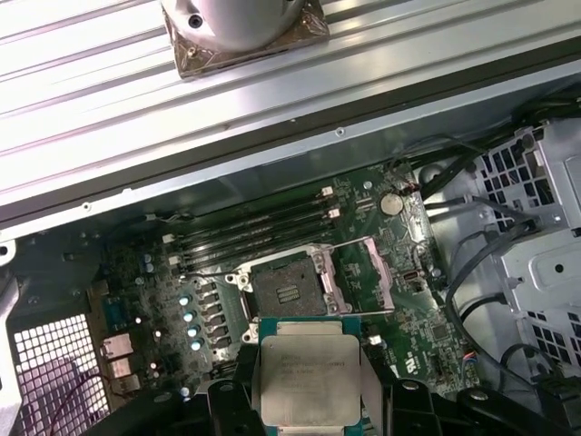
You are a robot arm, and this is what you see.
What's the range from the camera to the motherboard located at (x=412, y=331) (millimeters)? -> The estimated depth of the motherboard located at (x=412, y=331) from the camera is 324 mm.
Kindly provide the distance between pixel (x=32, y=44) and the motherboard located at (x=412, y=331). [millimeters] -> A string stretched from pixel (x=32, y=44) to the motherboard located at (x=412, y=331) would measure 478 mm.
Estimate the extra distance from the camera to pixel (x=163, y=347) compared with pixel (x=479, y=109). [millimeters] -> Along the optical axis, pixel (x=163, y=347) is offset behind pixel (x=479, y=109) by 72 mm.
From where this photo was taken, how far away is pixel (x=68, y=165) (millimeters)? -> The depth of pixel (x=68, y=165) is 364 mm.
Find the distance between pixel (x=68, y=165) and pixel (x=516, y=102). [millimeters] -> The segment joining pixel (x=68, y=165) and pixel (x=516, y=102) has a length of 408 mm.
